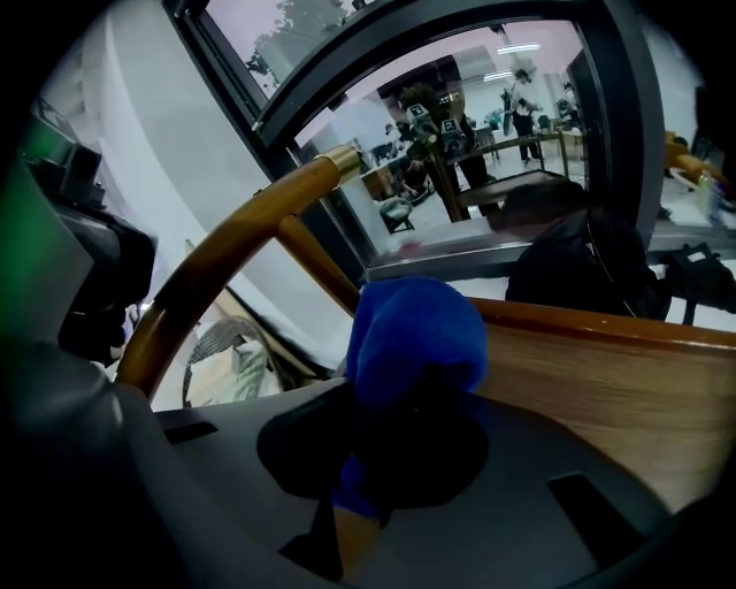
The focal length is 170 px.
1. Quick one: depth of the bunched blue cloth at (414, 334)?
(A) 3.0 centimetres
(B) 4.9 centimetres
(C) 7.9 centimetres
(C)
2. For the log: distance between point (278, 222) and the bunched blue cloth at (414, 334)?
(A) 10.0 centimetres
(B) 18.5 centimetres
(A)
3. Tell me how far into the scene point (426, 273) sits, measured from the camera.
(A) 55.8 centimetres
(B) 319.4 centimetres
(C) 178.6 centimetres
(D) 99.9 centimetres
(A)
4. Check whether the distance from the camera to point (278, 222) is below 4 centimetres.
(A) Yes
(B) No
(B)
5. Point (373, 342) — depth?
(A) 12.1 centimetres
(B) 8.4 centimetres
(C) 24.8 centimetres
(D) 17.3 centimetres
(B)
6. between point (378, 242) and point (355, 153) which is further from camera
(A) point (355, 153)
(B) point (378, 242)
(B)
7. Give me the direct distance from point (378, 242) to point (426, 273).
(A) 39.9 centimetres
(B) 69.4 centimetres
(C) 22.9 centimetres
(A)
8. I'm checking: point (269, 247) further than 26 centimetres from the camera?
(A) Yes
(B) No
(A)
